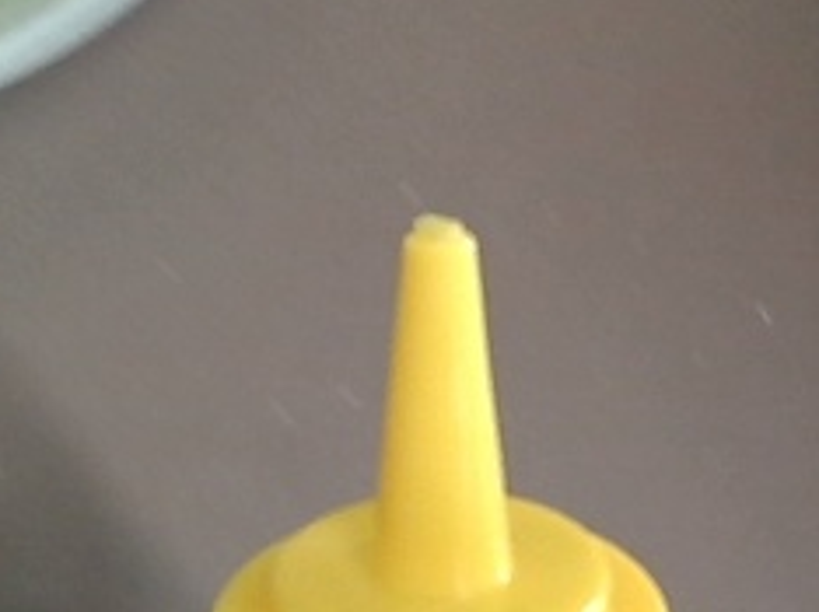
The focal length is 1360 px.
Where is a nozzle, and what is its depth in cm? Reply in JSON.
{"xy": [446, 407], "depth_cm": 9.8}
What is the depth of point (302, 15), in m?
0.256
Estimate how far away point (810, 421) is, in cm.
35.3
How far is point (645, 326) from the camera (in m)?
0.317
